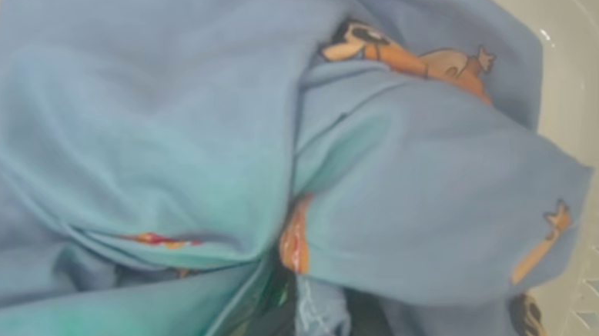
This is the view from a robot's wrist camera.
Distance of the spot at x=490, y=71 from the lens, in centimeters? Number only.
8.8
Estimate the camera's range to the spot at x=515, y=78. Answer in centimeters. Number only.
8.6
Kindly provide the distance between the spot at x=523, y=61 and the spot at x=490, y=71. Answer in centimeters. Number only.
0.7
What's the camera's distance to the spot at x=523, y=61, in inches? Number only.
3.3
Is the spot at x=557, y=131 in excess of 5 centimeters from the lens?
Yes.
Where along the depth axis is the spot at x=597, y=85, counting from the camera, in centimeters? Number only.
9.3
